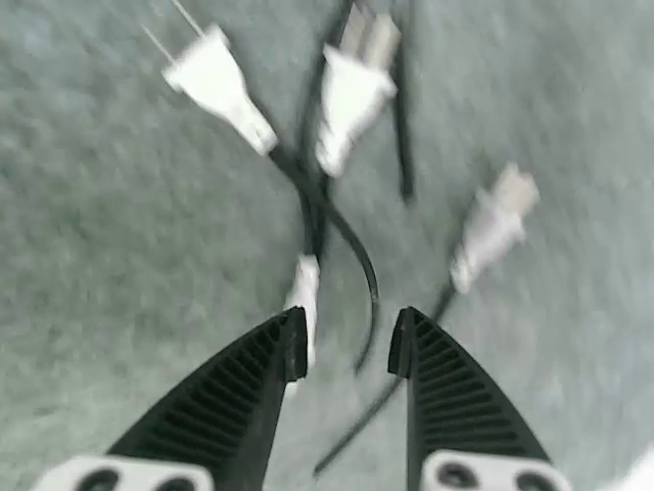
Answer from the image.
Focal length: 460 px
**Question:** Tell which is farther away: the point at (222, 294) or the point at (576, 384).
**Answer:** the point at (576, 384)

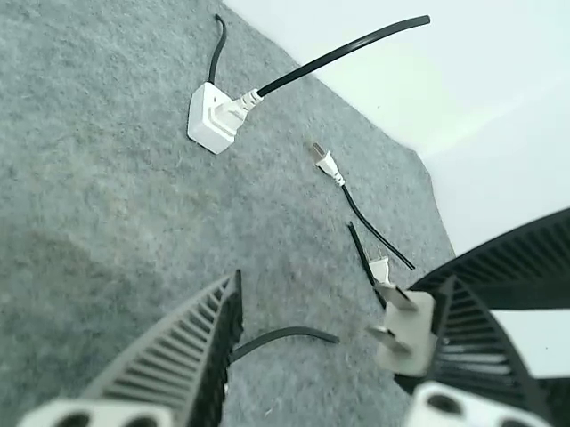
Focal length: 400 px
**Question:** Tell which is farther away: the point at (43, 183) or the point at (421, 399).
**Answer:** the point at (43, 183)

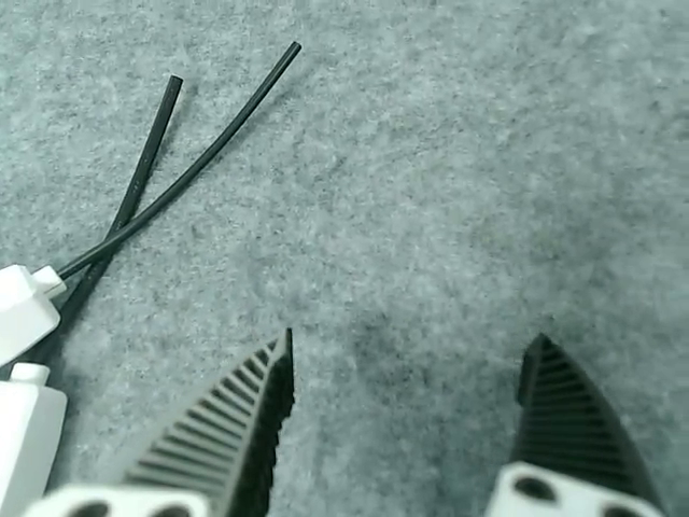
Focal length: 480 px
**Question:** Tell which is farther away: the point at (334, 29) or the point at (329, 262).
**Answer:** the point at (334, 29)

